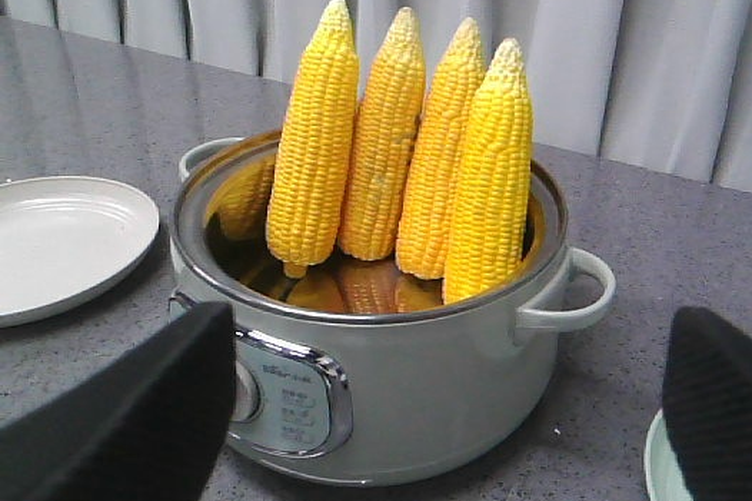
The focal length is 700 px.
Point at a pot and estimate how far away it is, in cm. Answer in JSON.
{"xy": [376, 384], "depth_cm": 35.1}
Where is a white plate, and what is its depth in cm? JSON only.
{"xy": [75, 231], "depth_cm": 61.6}
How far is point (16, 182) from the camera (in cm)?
63.5
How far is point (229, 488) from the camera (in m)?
0.407
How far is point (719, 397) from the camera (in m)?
0.100
